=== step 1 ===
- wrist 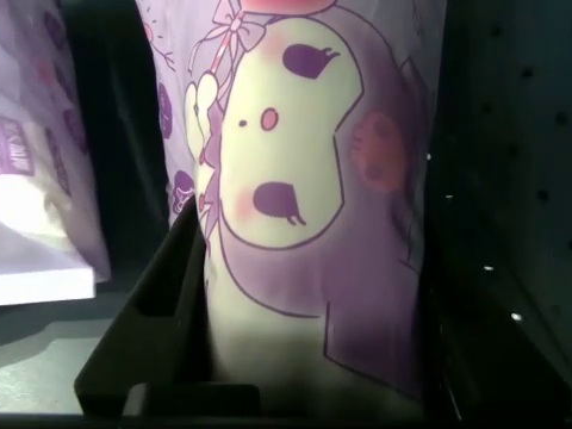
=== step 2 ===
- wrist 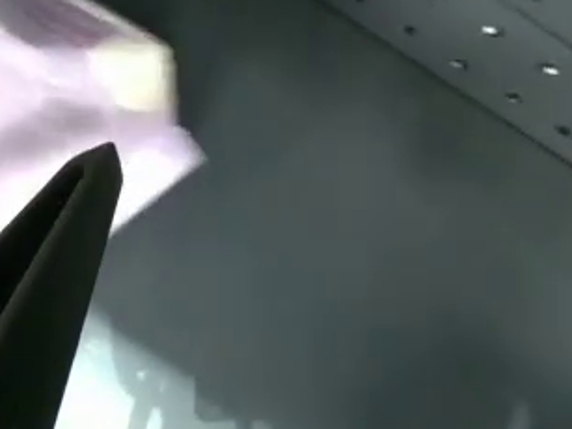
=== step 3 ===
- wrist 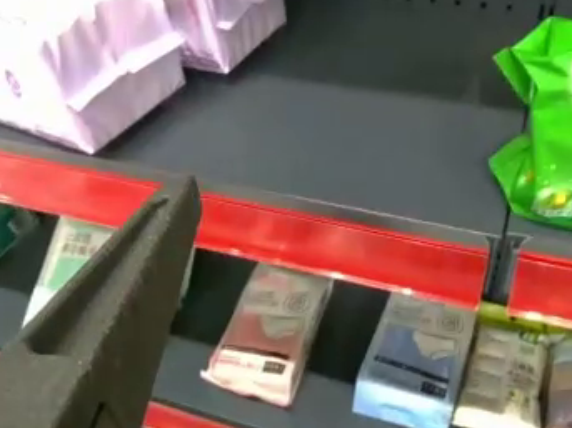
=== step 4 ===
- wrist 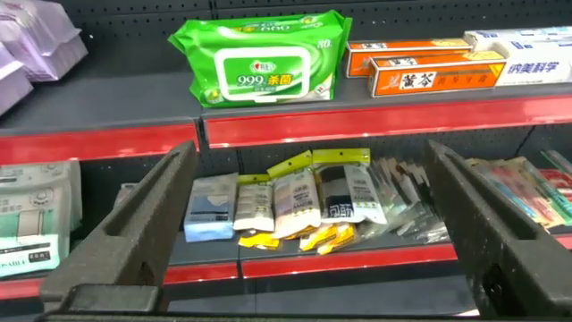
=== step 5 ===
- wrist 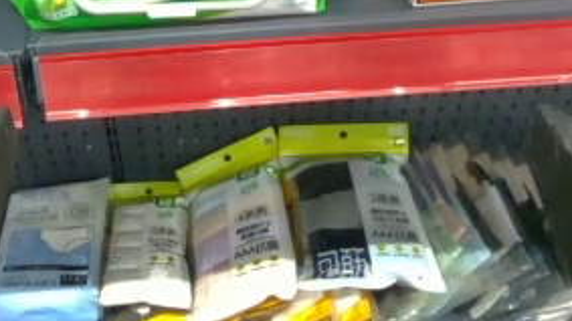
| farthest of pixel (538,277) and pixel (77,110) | pixel (538,277) |
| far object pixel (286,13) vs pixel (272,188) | pixel (272,188) |
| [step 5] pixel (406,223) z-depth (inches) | 28.4 |
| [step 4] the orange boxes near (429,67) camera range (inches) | 15.6 |
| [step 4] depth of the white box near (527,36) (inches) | 17.3 |
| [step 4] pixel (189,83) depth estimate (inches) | 18.5 |
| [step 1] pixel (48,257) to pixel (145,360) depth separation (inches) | 2.1 |
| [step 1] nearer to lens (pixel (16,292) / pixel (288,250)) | pixel (288,250) |
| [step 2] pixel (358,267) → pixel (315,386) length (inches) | 1.7 |
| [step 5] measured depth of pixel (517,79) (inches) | 17.0 |
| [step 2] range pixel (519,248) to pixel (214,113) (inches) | 4.9 |
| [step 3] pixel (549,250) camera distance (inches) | 11.2 |
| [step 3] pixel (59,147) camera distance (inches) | 16.5 |
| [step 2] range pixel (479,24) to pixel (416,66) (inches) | 1.6 |
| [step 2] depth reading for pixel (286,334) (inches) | 8.3 |
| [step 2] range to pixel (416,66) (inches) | 9.3 |
